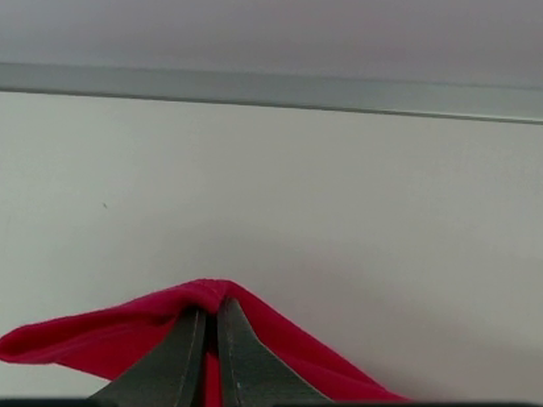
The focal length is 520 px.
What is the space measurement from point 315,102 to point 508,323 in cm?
17.2

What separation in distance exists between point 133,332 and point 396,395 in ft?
0.509

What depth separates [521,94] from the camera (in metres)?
0.324

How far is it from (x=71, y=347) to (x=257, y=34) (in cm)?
23.4

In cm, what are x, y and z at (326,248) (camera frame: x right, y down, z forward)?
(3.1, 2.6, 29.8)

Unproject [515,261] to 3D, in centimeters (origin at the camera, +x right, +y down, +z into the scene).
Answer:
(12.8, 3.1, 28.3)

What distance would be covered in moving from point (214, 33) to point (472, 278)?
8.08 inches

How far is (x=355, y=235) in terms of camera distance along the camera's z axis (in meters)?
0.299

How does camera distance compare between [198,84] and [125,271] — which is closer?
[125,271]

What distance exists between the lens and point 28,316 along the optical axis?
302mm

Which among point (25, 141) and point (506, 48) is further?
point (25, 141)

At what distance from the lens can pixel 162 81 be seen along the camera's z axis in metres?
0.361

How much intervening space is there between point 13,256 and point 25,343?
0.701ft

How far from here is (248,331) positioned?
0.370 ft

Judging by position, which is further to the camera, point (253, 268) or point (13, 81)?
point (13, 81)

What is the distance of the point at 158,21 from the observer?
0.320 meters

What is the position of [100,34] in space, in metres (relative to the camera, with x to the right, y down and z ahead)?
(-0.113, -0.111, 0.340)

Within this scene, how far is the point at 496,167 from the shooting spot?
1.004 feet

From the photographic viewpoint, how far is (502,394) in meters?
0.257

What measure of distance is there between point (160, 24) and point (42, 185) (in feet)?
0.429

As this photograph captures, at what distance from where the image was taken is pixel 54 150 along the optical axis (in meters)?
0.348
